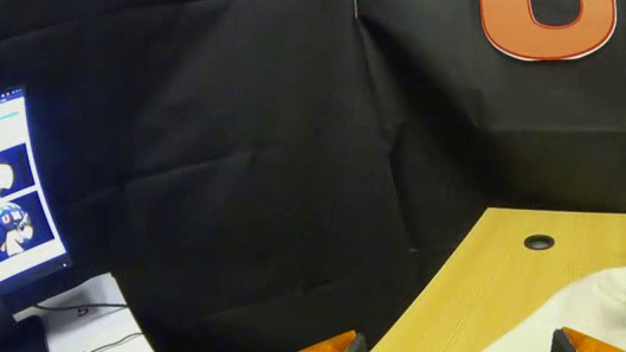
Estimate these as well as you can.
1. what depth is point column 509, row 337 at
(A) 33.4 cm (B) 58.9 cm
A
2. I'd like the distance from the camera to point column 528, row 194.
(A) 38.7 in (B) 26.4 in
B
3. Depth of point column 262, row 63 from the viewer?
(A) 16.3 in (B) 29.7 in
B
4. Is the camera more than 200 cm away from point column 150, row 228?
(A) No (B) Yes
A
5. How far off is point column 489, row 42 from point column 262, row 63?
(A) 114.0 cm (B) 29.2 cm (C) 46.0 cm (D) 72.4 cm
C
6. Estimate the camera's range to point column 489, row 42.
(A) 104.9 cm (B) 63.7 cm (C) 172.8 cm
B
